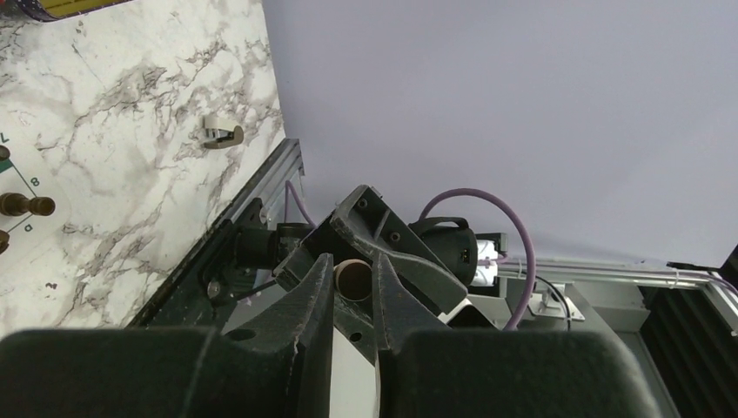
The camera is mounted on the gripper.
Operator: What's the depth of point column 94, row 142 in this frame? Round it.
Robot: approx. 13 in
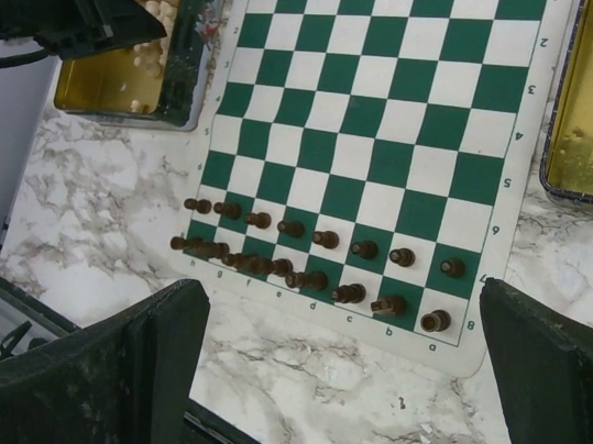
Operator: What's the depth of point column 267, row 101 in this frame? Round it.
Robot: approx. 19 in
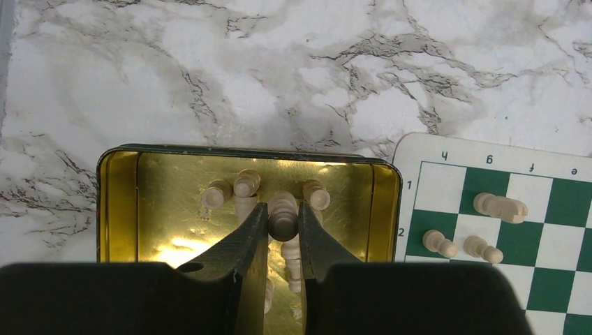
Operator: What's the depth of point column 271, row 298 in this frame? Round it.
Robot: approx. 9 in
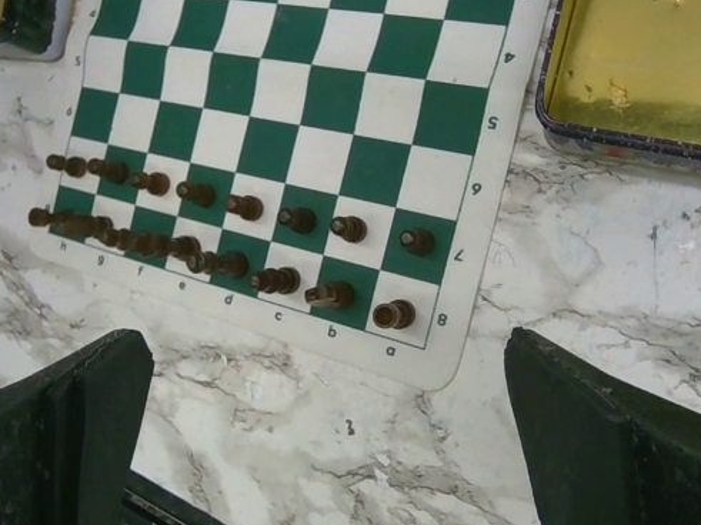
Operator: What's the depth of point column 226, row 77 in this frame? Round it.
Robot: approx. 16 in
